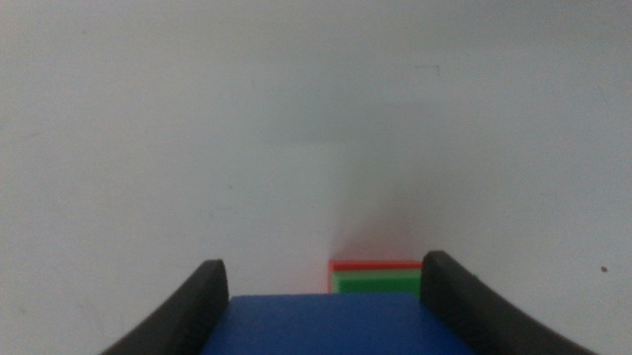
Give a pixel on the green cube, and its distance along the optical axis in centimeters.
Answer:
(375, 284), 22.1 centimeters

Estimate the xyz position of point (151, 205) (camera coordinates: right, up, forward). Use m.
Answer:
(-0.099, -0.015, 0.264)

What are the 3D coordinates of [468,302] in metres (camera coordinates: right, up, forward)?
(0.029, -0.024, 0.089)

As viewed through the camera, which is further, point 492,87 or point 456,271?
point 492,87

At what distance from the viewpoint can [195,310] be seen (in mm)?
91

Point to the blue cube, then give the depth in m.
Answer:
(326, 323), 0.113 m

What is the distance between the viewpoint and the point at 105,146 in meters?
0.269

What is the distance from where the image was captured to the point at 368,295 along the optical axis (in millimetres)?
137

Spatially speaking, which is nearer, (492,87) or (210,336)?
(210,336)

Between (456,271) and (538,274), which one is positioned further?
(538,274)

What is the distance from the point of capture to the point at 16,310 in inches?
10.00

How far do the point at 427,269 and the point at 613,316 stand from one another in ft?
0.672

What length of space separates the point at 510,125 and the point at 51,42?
288mm

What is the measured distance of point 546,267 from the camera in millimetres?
258

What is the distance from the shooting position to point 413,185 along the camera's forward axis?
0.872 ft

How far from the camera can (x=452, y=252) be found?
0.851 ft

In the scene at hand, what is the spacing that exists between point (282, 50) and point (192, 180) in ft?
0.322

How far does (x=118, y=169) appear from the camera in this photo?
10.52 inches

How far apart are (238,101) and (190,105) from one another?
0.030 meters
